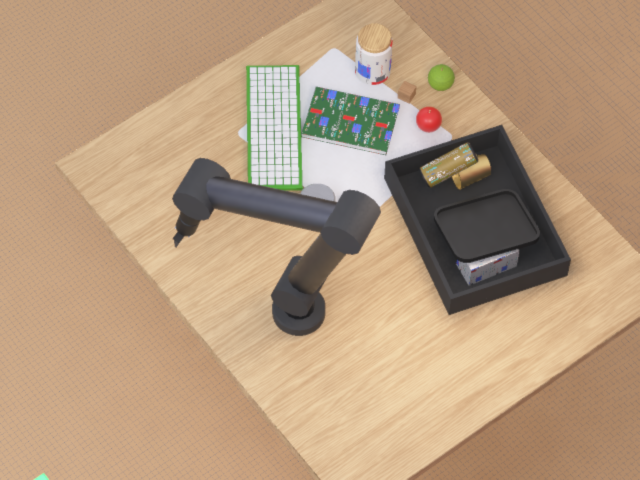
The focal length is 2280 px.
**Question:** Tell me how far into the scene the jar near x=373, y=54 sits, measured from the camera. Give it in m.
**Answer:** 5.48 meters

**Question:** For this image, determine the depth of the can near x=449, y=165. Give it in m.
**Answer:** 5.33 meters

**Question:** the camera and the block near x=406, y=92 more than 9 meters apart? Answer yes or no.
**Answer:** no

